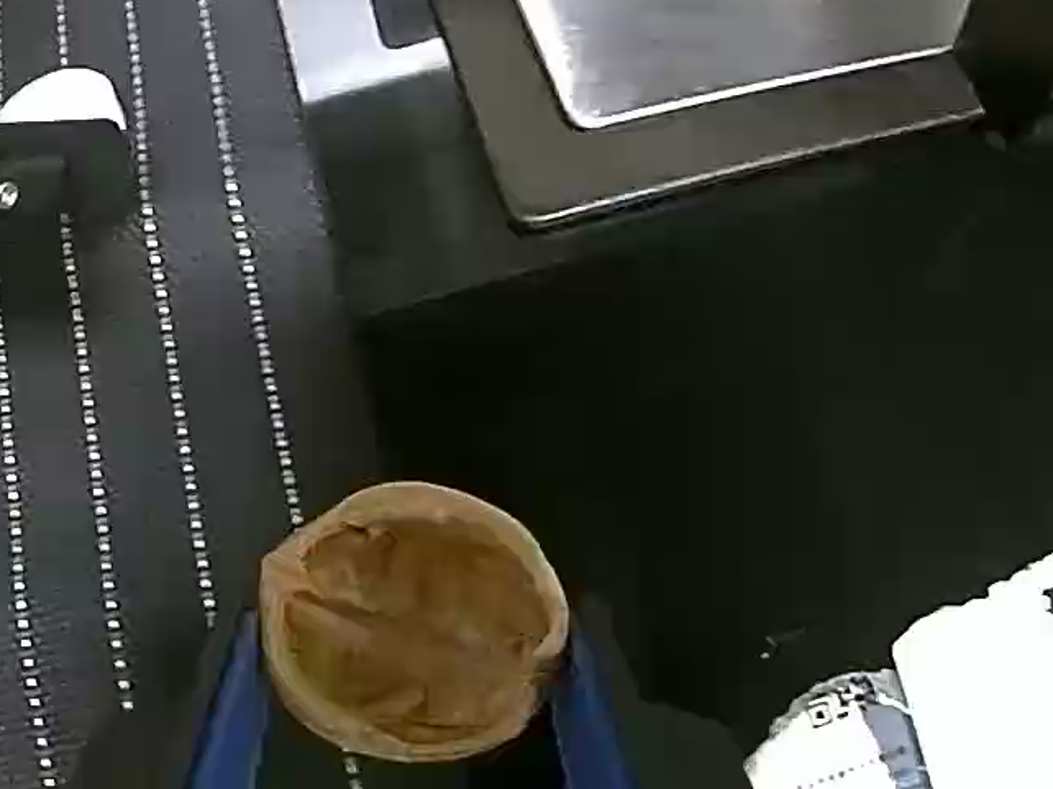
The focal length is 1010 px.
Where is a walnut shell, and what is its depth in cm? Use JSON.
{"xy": [412, 643], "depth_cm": 11.9}
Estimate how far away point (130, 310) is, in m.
0.217
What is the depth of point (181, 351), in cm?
21.1
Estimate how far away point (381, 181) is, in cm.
21.6
